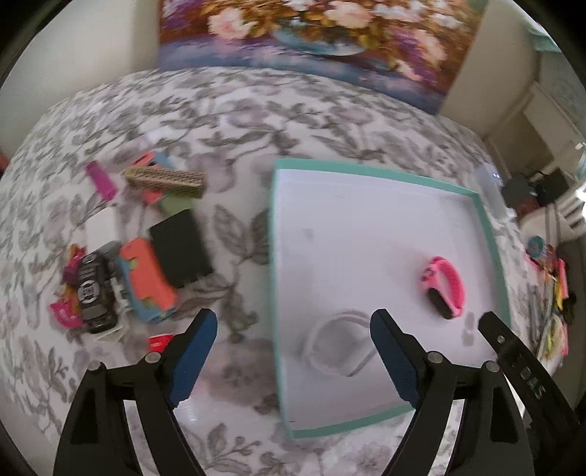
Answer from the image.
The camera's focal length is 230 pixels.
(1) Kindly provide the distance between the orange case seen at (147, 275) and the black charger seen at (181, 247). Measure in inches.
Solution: Best guess: 1.5 in.
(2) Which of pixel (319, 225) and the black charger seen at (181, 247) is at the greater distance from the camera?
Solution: It would be pixel (319, 225).
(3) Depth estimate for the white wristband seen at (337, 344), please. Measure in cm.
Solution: About 17.3 cm.
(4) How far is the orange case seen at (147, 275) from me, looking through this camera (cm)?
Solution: Maybe 15.2 cm.
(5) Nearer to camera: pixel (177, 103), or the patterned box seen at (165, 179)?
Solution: Pretty sure it's the patterned box seen at (165, 179).
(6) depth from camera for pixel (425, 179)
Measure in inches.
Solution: Roughly 8.7 in.
